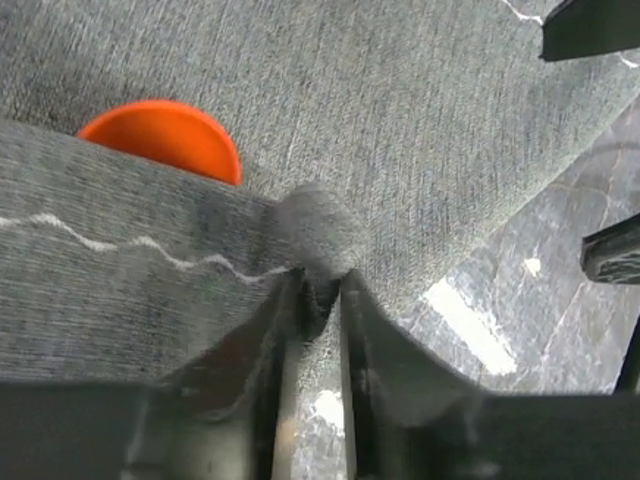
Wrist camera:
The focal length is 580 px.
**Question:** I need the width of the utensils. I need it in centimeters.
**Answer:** I'd say 1.5 centimetres.

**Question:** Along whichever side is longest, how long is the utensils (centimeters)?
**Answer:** Somewhere around 3.4 centimetres.

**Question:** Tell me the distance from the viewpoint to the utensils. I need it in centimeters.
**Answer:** It's 14.3 centimetres away.

